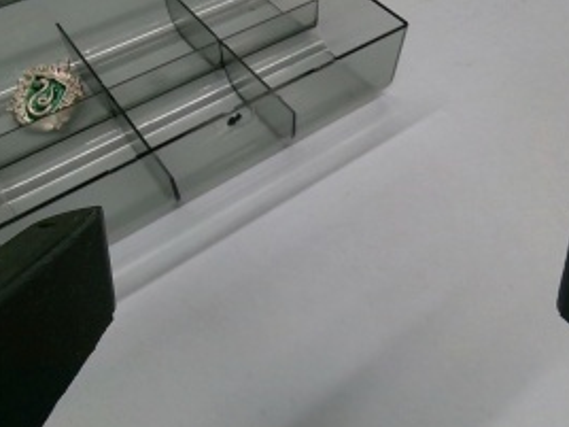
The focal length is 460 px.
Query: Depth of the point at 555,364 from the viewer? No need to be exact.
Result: About 162 mm
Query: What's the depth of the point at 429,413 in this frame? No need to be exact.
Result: About 154 mm
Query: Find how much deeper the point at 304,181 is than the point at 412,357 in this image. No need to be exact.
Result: About 44 mm
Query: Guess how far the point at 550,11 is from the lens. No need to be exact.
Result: About 278 mm
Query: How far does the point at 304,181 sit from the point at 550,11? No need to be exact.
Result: About 204 mm
